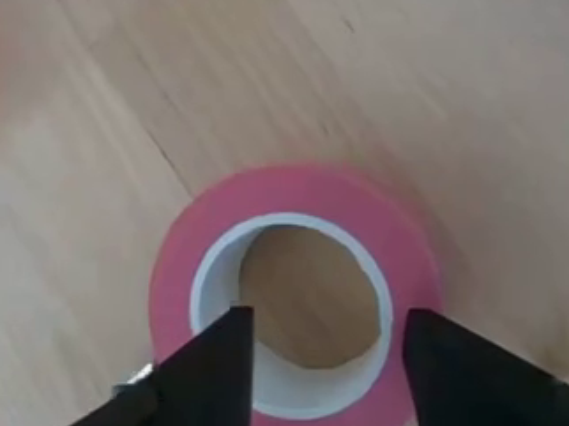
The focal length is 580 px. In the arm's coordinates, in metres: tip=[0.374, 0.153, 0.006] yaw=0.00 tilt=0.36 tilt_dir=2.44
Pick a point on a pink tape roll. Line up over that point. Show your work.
Pink tape roll: at (331, 410)
Where the gripper would land: (352, 312)
Error right in the picture ≈ -0.001 m
Error up in the picture ≈ -0.015 m
Picture right, in the arm's axes = (cos(yaw), sin(yaw)) = (cos(0.00), sin(0.00)) = (1.000, 0.000)
Picture up, in the arm's axes = (-sin(yaw), cos(yaw)) = (0.000, 1.000)
Move = error right * picture right + error up * picture up = -0.001 * (1.000, 0.000) + (-0.015) * (0.000, 1.000) = (-0.001, -0.015) m
New position = tip + move = (0.374, 0.153) + (-0.001, -0.015) = (0.373, 0.138) m
Distance to move = sqrt((-0.001)^2 + (-0.015)^2) = 0.015 m
Lined up already (within 0.02 m)? 0.015 < 0.02, so yes
